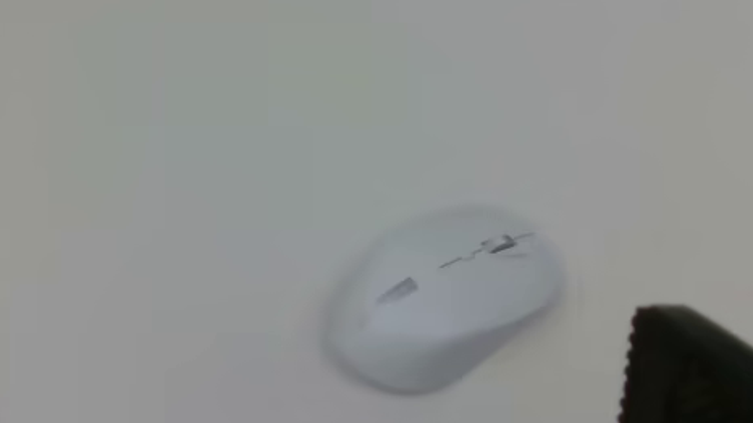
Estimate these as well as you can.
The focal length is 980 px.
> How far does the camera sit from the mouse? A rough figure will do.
40 centimetres
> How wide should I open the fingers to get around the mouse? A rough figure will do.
6 centimetres
